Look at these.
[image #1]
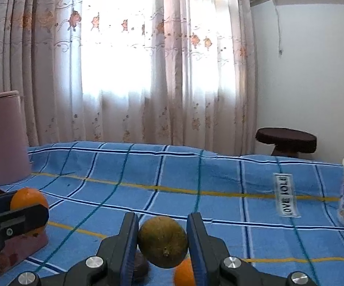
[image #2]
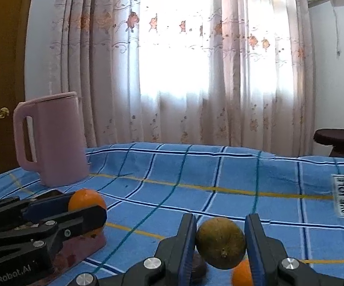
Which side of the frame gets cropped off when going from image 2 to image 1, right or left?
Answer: left
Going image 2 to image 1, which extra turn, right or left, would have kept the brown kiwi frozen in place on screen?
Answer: left
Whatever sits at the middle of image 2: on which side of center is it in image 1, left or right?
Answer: left
